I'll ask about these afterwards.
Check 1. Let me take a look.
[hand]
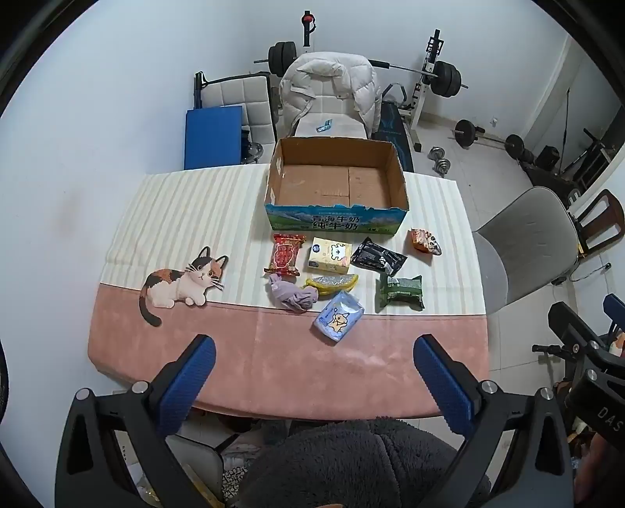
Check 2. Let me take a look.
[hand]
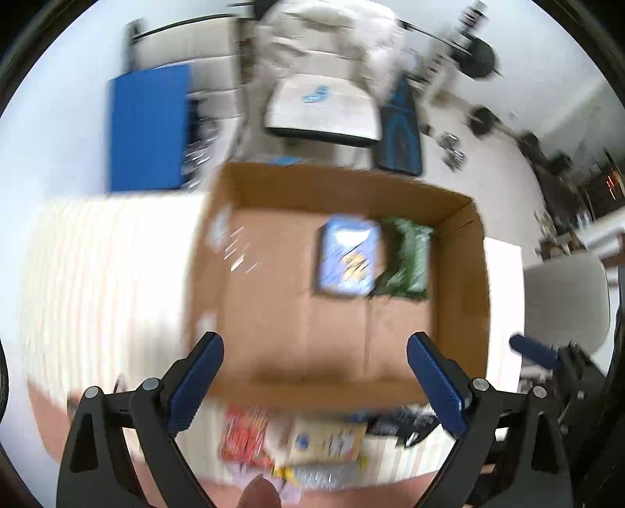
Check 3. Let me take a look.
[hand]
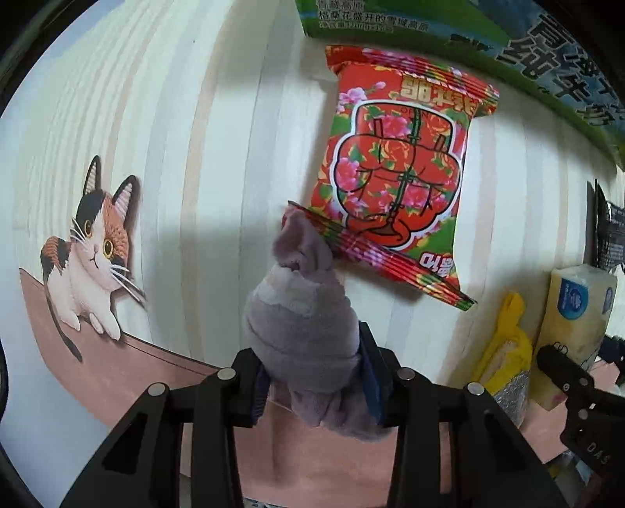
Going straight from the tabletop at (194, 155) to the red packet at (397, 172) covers 111 mm.
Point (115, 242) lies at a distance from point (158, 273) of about 45 mm.
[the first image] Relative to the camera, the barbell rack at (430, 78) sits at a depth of 1269 mm.
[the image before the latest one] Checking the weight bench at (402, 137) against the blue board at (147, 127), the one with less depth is the blue board.
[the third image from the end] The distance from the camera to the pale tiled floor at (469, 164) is 1683 mm.
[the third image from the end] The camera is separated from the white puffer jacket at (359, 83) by 1054 mm.
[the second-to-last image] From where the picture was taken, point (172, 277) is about 304 mm away.
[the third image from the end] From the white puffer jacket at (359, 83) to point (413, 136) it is 923 mm.
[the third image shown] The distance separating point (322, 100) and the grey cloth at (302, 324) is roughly 112 mm.
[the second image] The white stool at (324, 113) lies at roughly 749 mm from the camera.
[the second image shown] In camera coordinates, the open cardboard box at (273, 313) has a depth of 303 mm.
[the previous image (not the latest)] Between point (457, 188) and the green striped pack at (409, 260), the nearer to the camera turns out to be the green striped pack at (409, 260).
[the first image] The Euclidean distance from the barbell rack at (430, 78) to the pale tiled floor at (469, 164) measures 838 mm.
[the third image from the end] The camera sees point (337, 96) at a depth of 1173 mm.
